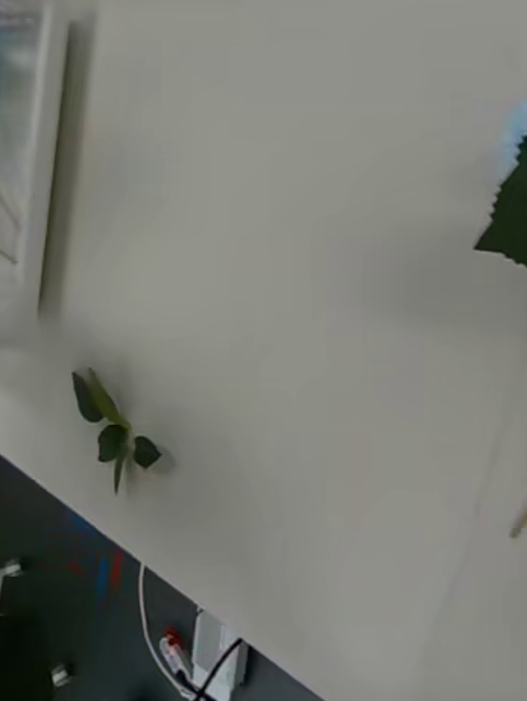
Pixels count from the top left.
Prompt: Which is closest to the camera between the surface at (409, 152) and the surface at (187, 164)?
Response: surface at (409, 152)

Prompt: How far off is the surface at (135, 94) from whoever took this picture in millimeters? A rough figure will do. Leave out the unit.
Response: 548

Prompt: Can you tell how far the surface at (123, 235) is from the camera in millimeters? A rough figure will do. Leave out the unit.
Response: 570

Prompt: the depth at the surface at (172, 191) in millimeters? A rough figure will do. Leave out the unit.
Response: 527

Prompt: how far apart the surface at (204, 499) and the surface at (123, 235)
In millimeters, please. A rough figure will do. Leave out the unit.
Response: 256

